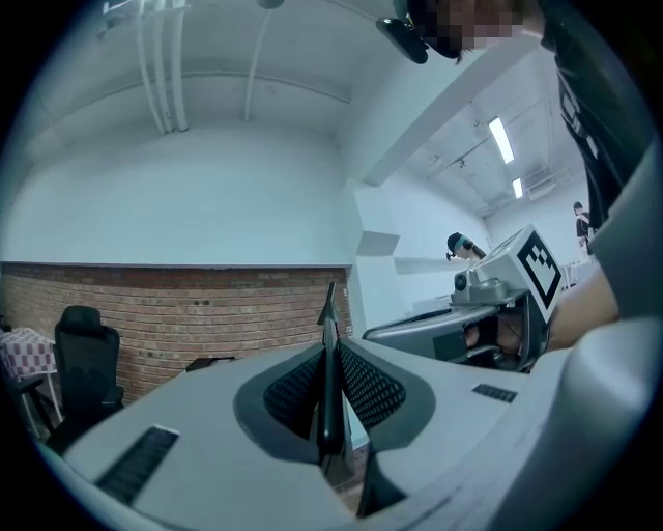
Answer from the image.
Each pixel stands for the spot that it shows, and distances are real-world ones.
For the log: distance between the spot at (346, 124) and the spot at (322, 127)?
~0.304 m
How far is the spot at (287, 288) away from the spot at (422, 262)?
~1.681 m
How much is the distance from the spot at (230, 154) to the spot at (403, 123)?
~1.367 m
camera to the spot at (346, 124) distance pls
~1.420 m
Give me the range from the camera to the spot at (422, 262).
~1.847 m
